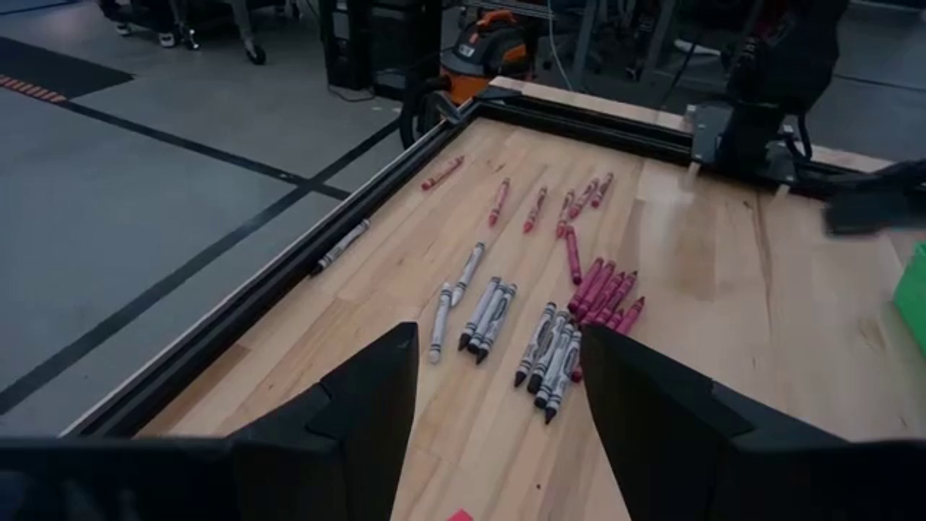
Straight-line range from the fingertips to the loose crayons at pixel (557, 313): 28.6 cm.
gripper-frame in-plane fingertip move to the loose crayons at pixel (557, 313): Right 6.4 cm and down 11.4 cm.
